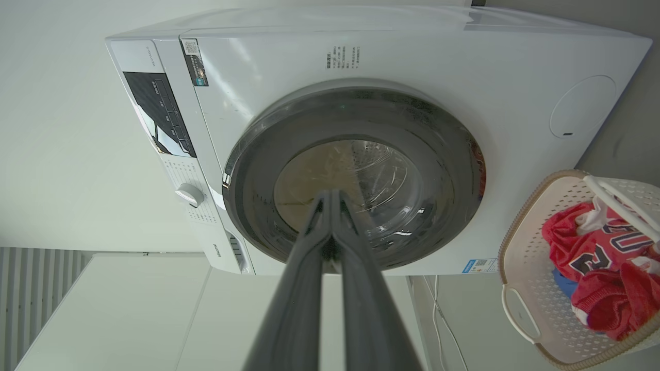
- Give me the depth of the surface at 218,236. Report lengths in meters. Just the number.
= 0.636
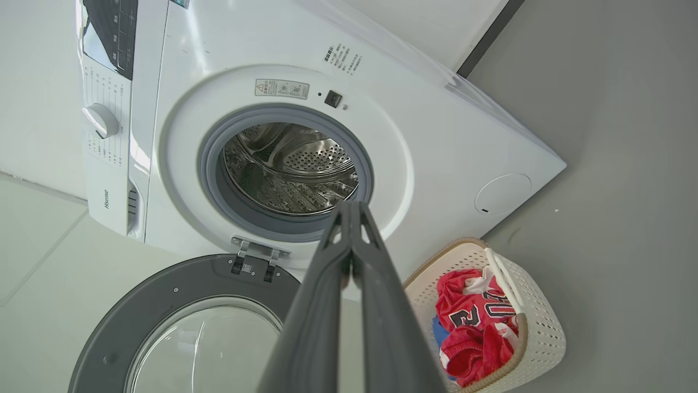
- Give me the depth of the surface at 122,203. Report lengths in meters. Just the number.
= 0.555
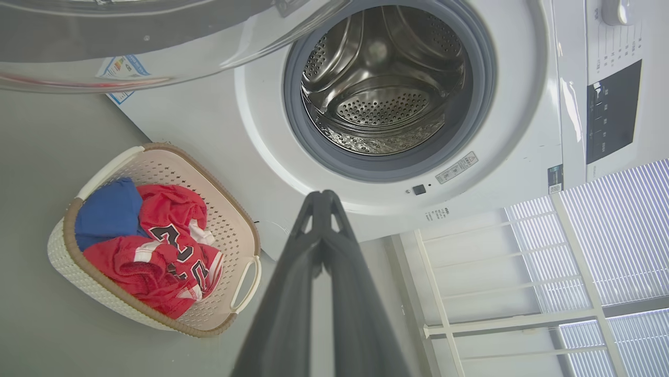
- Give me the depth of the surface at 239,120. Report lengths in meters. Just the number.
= 0.473
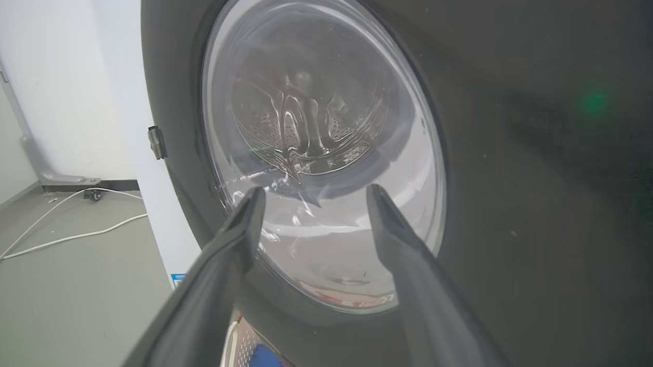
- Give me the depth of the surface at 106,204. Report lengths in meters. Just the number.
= 0.976
